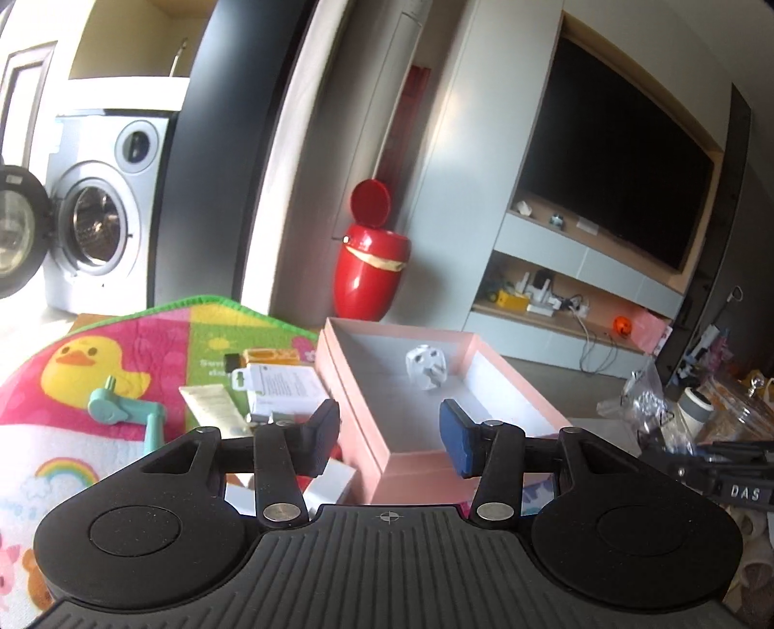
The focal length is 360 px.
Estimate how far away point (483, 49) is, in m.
1.311
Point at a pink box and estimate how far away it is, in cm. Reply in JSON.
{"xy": [396, 455], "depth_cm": 21.8}
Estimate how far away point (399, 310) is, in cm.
180.5
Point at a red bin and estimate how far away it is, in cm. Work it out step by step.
Position in the image: (372, 256)
Opposite edges: (342, 245), (408, 259)
Apparent size = sqrt((408 - 342)^2 + (259 - 245)^2) = 67 px
Real size: about 24.1 cm
Distance = focal length * real size / apparent size = 360 * 24.1 / 67 = 129.5 cm
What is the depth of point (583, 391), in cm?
187.7
